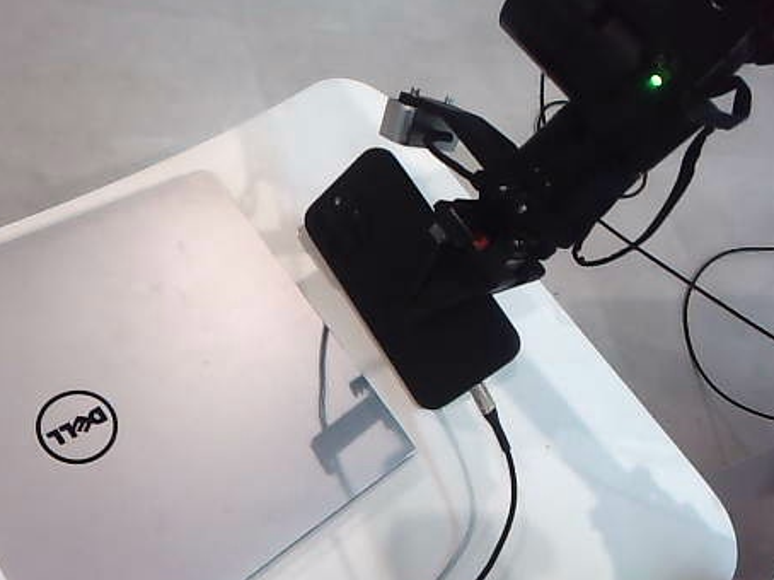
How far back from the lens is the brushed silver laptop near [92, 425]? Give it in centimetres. 40.5
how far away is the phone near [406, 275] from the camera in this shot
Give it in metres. 0.496
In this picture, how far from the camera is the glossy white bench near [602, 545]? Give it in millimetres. 501
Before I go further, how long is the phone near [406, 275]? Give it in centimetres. 16.4
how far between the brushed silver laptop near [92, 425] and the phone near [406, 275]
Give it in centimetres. 21.5
